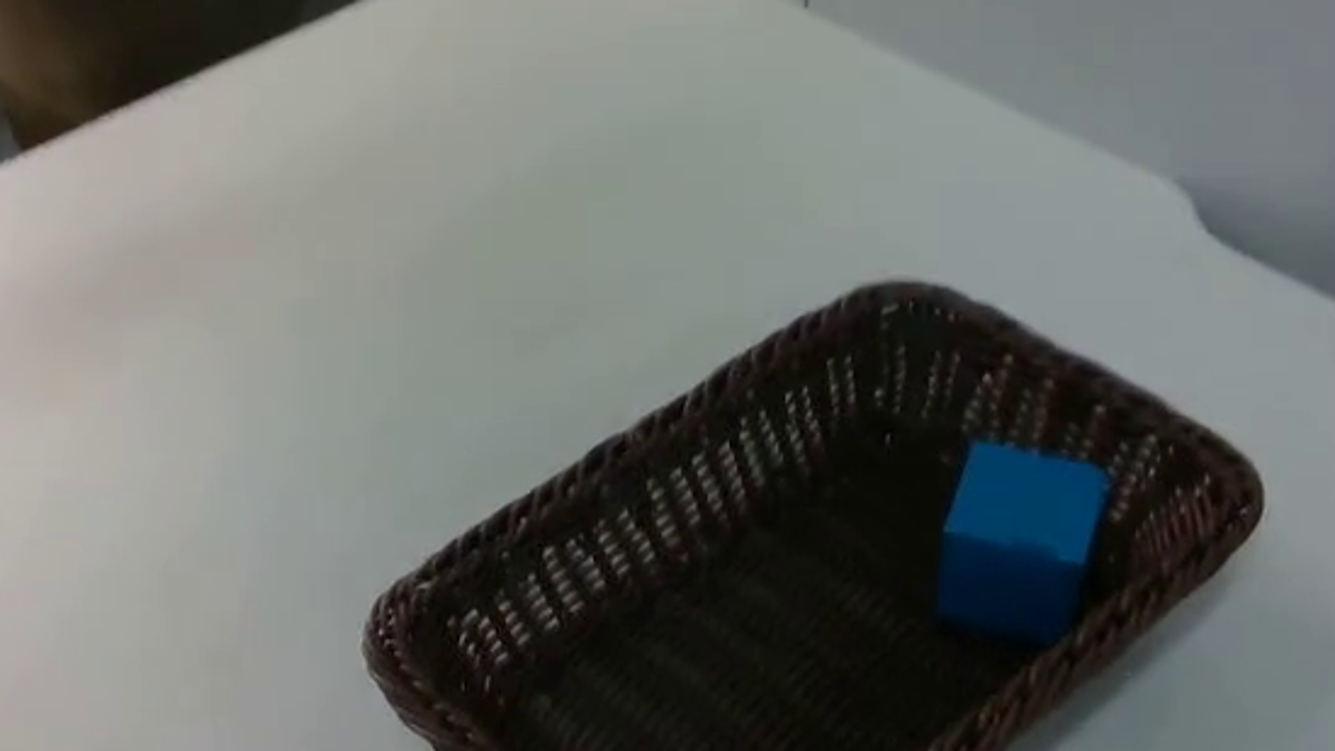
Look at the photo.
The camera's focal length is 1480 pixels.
For the cube at (1022,538) to end up at the basket at (521,577), does it shift right or left?

left

Is the cube at (1022,538) less broad than 10 cm?

Yes.

